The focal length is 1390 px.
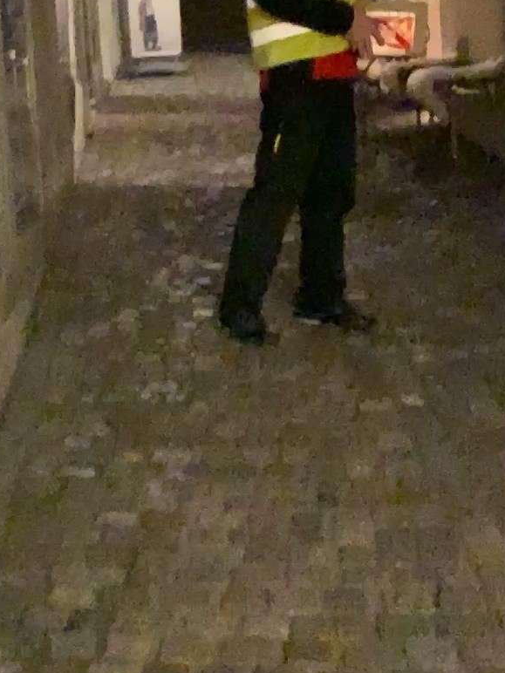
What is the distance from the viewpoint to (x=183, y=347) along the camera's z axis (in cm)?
464

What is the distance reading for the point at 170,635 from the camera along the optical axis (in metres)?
2.66

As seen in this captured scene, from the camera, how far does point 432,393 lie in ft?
13.4

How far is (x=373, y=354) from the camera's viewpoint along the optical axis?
451 centimetres

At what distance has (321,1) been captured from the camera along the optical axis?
4.64 metres

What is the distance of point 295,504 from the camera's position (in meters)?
3.32

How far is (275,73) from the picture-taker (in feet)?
15.4

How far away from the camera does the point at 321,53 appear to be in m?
4.66
